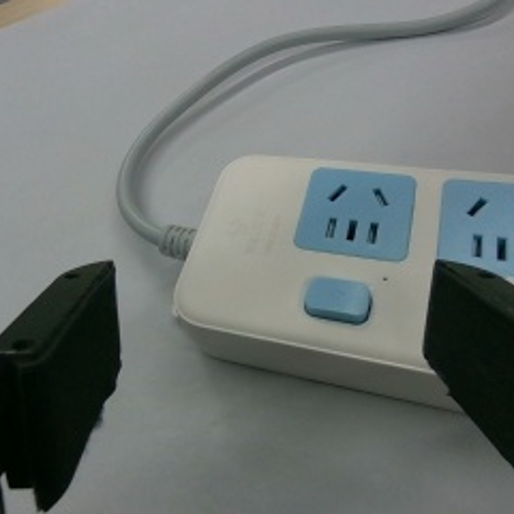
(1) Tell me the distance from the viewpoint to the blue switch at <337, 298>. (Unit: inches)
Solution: 5.2 inches
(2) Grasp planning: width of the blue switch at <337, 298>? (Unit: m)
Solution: 0.017 meters
